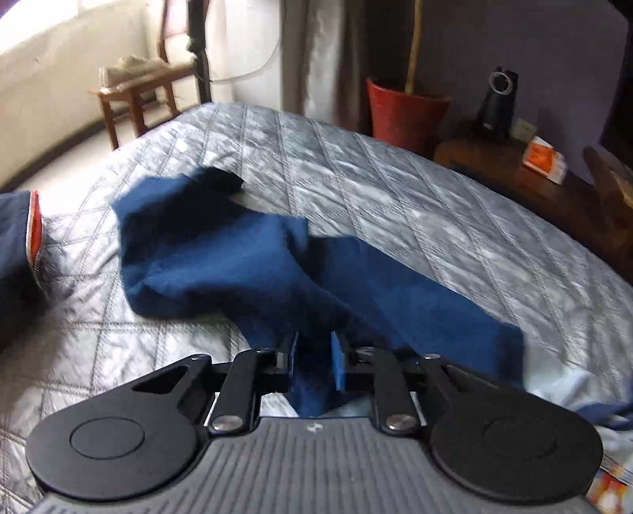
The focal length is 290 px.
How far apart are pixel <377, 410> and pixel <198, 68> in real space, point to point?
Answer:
37.7 inches
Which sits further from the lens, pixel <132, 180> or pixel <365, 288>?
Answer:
pixel <132, 180>
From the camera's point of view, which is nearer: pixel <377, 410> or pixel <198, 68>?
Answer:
pixel <377, 410>
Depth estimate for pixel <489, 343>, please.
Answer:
6.9 inches
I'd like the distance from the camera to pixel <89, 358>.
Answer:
7.4 inches
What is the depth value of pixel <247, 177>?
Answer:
12.8 inches
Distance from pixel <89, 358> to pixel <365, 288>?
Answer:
9.7 inches
